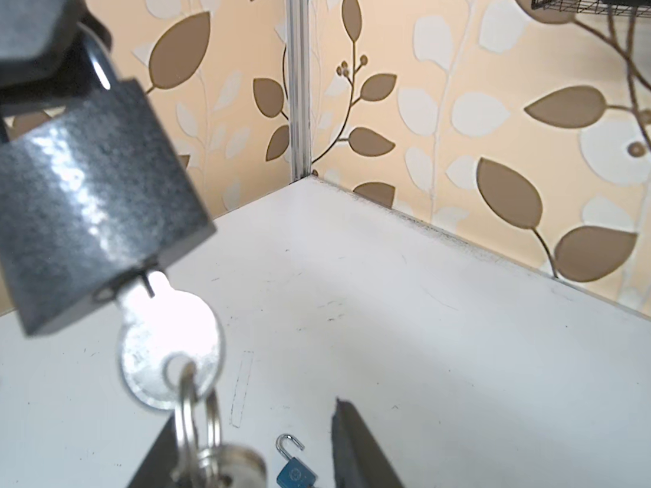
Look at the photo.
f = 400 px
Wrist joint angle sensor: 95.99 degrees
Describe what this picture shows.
A dark padlock with a key in it is held up close to the camera over a white surface, with a small blue padlock lying below and leaf-patterned walls behind.

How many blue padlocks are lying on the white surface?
There is one blue padlock on the surface.

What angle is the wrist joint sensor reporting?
The wrist joint sensor reports 95.99 degrees.

What's the camera depth reading for the table at (481, 344)?
~50.7 cm

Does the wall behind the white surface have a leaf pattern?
Yes, it does.

